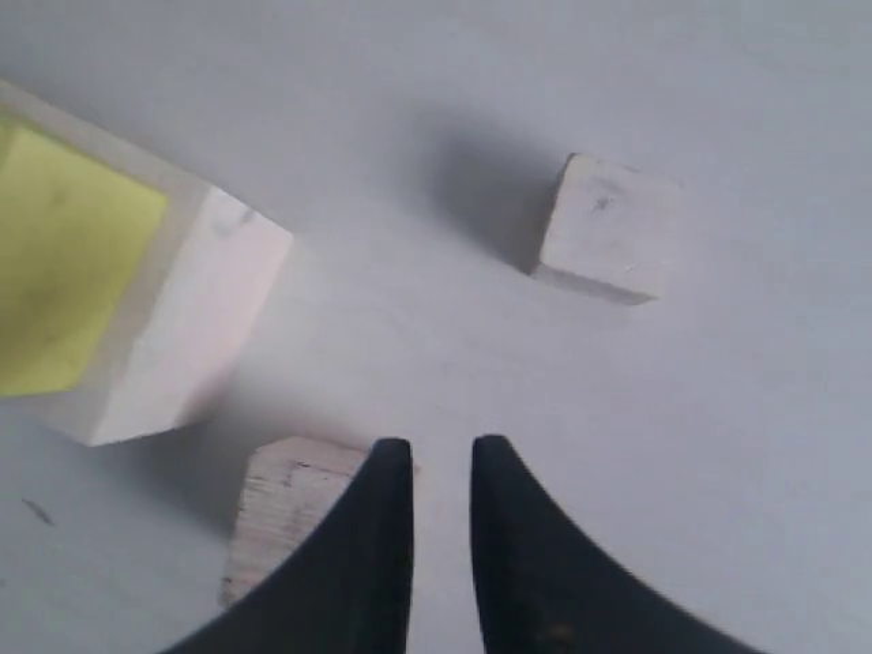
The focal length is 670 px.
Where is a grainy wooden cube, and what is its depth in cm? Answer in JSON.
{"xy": [297, 477], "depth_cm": 21.1}
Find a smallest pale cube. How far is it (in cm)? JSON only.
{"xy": [606, 245], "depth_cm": 22.4}
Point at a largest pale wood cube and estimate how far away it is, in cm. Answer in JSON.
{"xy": [185, 307], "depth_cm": 20.3}
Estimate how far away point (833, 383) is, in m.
0.25
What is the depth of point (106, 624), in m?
0.27
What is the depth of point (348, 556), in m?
0.08
